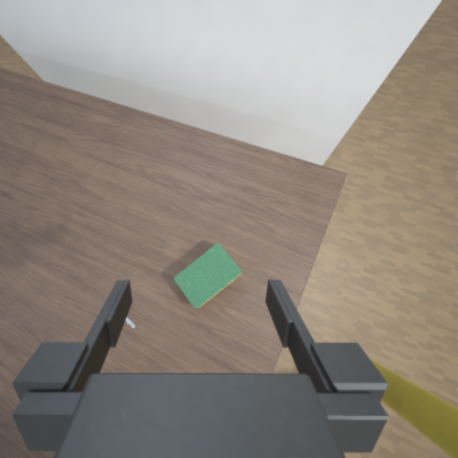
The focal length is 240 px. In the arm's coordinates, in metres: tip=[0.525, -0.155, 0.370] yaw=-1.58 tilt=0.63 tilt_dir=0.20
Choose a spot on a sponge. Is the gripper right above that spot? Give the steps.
Sponge: at (207, 276)
Where the gripper would land if lowered vertically: (226, 285)
Error right in the picture ≈ -0.029 m
Error up in the picture ≈ 0.016 m
Picture right, in the arm's axes = (cos(yaw), sin(yaw)) = (cos(-1.58), sin(-1.58)) = (-0.009, -1.000)
Picture up, in the arm's axes = (-sin(yaw), cos(yaw)) = (1.000, -0.009)
Move = error right × picture right + error up × picture up = -0.029 × (-0.009, -1.000) + 0.016 × (1.000, -0.009) = (0.016, 0.029) m
New position = tip + move = (0.525, -0.155) + (0.016, 0.029) = (0.541, -0.126) m
Distance to move = √(0.016² + 0.029²) = 0.033 m
Lined up (within 0.02 m)? 0.033 ≥ 0.02, so no
